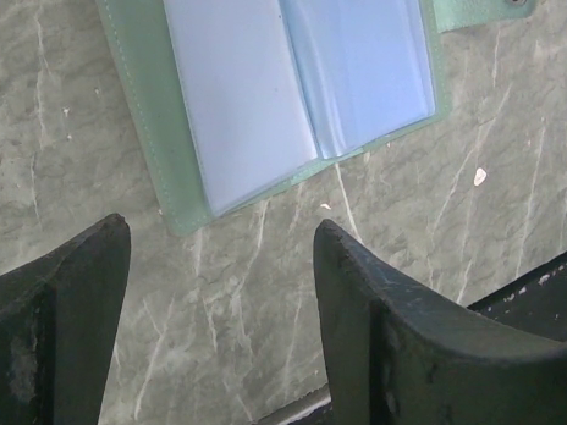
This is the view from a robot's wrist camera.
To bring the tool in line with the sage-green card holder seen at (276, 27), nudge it right.
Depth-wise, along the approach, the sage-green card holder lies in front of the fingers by 9.2cm.
